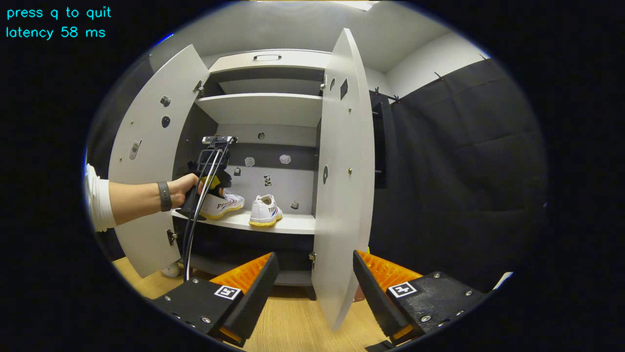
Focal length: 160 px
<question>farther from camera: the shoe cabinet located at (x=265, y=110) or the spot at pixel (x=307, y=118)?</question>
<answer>spot at pixel (x=307, y=118)</answer>
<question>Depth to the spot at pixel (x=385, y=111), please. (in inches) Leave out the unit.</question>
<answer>36.9</answer>
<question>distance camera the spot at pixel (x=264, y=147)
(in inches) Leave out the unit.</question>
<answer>27.0</answer>
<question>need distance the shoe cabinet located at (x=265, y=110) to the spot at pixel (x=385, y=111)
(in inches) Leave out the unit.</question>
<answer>33.6</answer>
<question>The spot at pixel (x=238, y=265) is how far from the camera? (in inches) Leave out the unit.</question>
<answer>15.8</answer>
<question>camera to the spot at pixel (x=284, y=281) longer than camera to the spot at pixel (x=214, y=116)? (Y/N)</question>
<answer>N</answer>
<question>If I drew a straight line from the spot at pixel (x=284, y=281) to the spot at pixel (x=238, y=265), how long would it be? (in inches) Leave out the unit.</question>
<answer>6.9</answer>
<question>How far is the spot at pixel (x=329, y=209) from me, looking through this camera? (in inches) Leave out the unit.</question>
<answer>10.5</answer>
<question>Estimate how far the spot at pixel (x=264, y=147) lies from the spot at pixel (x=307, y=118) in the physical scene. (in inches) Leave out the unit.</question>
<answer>9.8</answer>
